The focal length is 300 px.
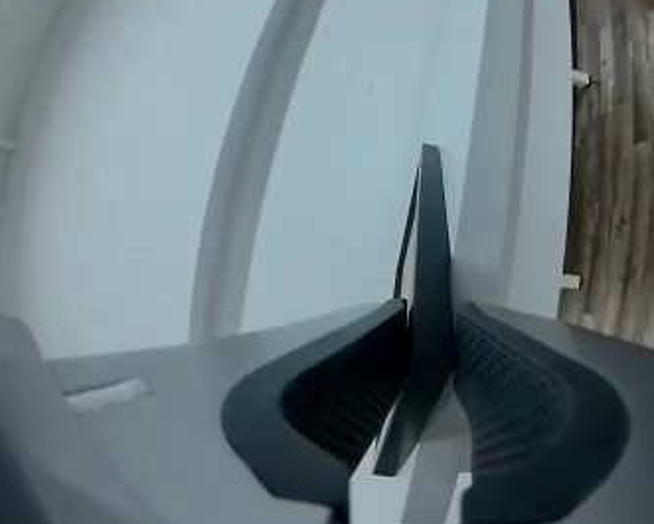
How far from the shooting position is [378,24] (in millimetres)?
1009

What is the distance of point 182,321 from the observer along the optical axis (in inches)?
50.20

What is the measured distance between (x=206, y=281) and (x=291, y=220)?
443 millimetres

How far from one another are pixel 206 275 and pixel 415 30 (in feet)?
4.436

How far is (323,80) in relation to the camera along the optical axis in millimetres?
1102

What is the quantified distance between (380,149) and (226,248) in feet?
2.423

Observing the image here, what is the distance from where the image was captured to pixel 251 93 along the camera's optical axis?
116.1cm

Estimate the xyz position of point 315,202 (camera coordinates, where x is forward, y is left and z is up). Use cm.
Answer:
(117.9, 5.1, 22.3)

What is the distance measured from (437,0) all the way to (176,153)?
1.301 metres

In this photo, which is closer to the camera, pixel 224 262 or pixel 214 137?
pixel 214 137

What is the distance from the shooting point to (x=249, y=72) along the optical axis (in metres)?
1.089

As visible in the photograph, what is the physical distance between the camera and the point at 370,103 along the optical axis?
1.072 meters

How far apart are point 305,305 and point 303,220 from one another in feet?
1.078

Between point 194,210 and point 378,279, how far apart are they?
29.22 inches

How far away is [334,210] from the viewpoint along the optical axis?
45.91 inches

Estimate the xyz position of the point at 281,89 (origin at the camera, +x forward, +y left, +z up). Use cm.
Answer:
(114.8, 22.9, 68.5)

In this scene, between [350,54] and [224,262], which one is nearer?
[350,54]

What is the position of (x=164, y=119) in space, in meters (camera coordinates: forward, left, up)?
(1.170, 0.707, 0.524)

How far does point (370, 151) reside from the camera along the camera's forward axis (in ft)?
3.613

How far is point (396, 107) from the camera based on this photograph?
1.051m

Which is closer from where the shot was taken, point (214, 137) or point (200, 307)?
point (214, 137)
